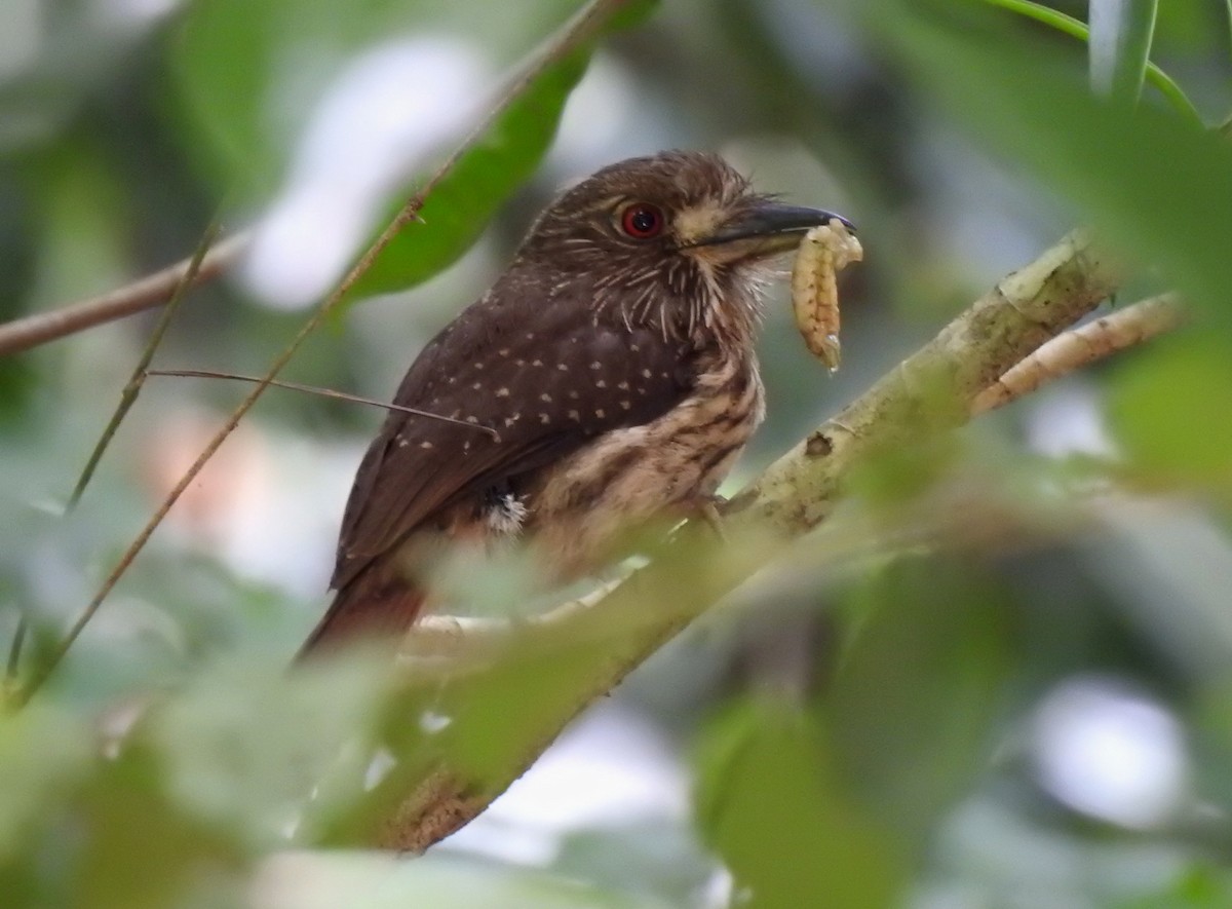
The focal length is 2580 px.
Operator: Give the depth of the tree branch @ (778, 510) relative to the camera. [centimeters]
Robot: 50.1 centimetres.
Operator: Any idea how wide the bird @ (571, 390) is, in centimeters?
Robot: 7.3 centimetres.
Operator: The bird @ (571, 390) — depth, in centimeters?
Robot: 61.2 centimetres.
